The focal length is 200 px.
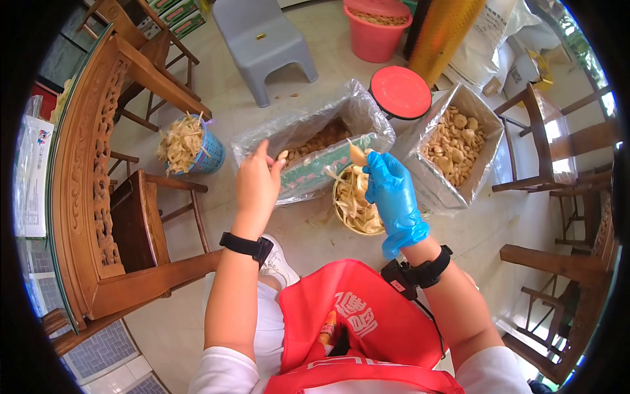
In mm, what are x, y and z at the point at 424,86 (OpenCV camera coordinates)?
(371, -387, 567)

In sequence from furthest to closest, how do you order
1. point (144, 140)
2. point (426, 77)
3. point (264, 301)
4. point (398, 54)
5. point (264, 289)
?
point (144, 140), point (398, 54), point (426, 77), point (264, 289), point (264, 301)

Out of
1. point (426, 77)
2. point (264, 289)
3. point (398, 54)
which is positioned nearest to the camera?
point (264, 289)

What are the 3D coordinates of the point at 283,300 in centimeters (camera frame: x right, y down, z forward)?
(-8.7, 25.1, 42.9)

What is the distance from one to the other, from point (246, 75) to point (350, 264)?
76.2 centimetres

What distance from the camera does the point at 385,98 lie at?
582 mm

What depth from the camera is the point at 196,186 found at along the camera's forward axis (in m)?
0.760

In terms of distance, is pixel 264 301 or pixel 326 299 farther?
pixel 326 299

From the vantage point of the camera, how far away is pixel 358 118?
56.9cm

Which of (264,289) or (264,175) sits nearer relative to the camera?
(264,175)

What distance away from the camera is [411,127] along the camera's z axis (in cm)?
59.3

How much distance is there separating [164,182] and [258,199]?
0.551m

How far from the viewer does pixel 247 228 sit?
10.92 inches

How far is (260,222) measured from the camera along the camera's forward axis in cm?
28.3

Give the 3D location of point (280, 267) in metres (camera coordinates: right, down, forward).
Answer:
(-0.147, 0.267, 0.709)

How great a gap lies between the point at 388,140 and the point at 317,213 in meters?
0.412

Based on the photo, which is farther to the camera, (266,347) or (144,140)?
(144,140)

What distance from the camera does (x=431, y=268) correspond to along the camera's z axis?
0.218 metres

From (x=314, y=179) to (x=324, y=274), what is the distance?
0.860ft

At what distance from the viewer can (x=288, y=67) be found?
844mm

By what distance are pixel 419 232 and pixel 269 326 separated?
0.328 meters

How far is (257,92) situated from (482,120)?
2.968ft

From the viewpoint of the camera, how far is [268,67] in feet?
2.113
